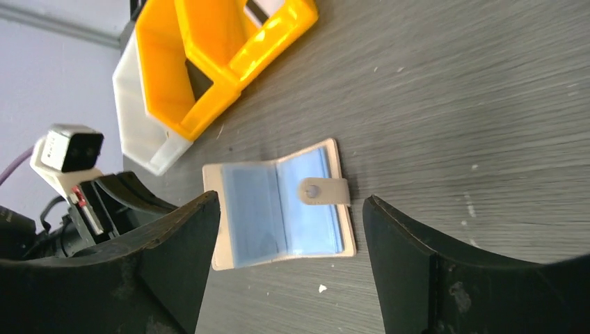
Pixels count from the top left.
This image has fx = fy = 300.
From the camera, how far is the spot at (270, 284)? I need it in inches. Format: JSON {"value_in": 13.1}
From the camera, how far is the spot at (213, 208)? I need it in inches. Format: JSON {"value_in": 5.5}
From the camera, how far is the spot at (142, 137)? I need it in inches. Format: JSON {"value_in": 18.8}
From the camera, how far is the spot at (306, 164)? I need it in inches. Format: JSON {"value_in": 11.3}
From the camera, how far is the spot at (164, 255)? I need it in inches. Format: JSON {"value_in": 3.4}
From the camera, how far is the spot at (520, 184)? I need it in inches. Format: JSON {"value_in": 7.0}
